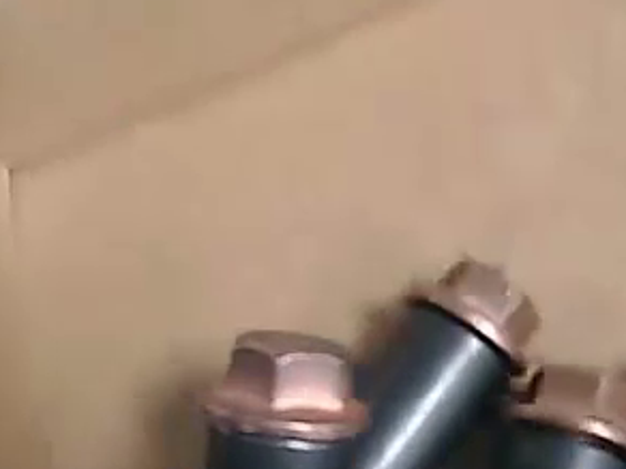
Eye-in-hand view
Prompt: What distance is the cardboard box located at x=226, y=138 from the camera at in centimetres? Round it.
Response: About 18 cm.

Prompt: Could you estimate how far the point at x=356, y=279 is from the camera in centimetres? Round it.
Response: About 16 cm.

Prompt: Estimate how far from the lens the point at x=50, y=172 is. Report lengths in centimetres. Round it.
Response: About 19 cm.

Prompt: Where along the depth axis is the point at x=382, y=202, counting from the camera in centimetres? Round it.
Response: About 17 cm.

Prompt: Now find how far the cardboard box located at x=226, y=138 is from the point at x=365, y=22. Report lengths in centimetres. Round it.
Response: About 3 cm.

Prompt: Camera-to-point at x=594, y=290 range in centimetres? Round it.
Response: About 15 cm.

